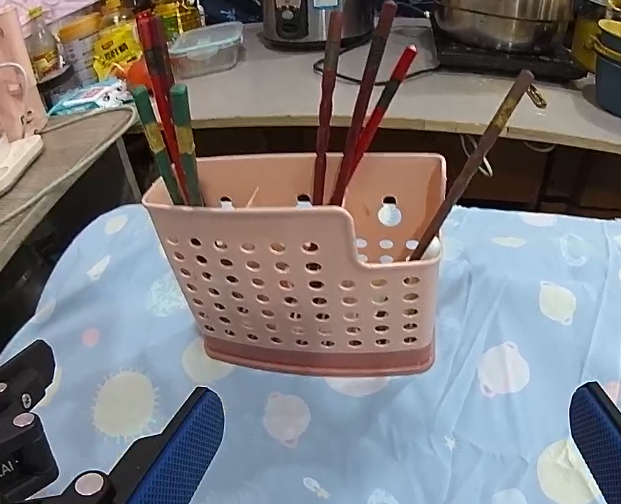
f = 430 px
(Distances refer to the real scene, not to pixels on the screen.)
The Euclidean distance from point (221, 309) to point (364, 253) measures 11.0 cm.
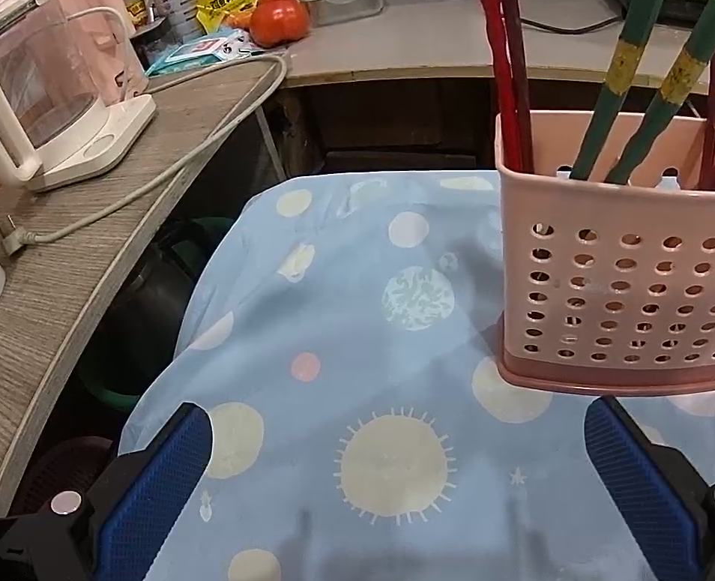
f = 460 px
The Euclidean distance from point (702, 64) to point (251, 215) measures 36.9 cm.
